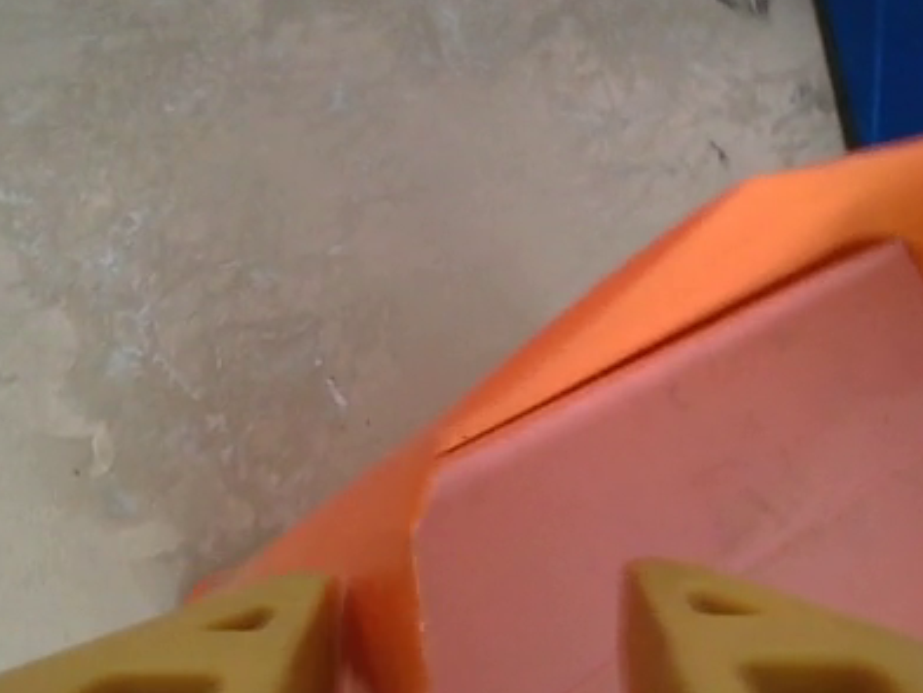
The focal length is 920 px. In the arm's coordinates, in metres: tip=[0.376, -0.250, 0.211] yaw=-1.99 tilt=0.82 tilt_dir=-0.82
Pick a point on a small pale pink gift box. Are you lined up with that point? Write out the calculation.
Small pale pink gift box: pixel (735, 463)
Spot straight below the gripper: (213, 555)
Error right in the image ≈ 0.063 m
Error up in the image ≈ 0.018 m
Image right, in the arm's axes = (cos(yaw), sin(yaw)) = (cos(-1.99), sin(-1.99)) = (-0.407, -0.913)
Image up, in the arm's axes = (-sin(yaw), cos(yaw)) = (0.913, -0.407)
Move = error right · image right + error up · image up = 0.063 · (-0.407, -0.913) + 0.018 · (0.913, -0.407) = (-0.009, -0.065) m
Goal = tip + move = (0.376, -0.250) + (-0.009, -0.065) = (0.367, -0.315) m
Distance to move = √((-0.009)² + (-0.065)²) = 0.066 m
Lined up (within 0.02 m)? 0.066 ≥ 0.02, so no
